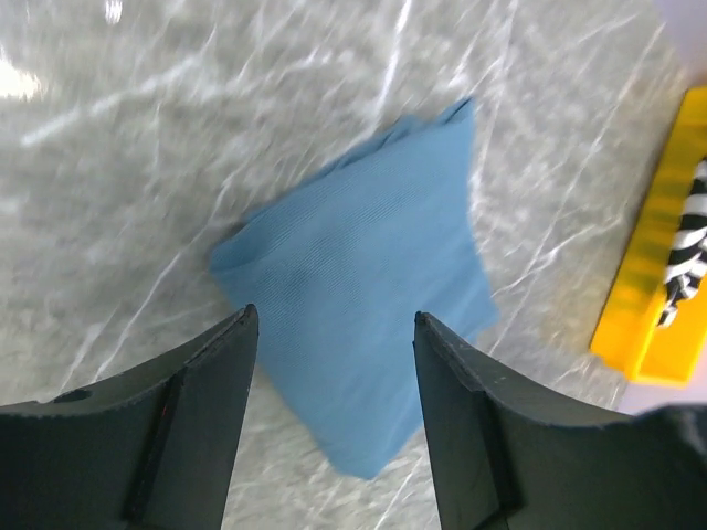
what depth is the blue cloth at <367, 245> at ~0.269 metres.
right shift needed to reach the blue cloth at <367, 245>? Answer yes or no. Yes.
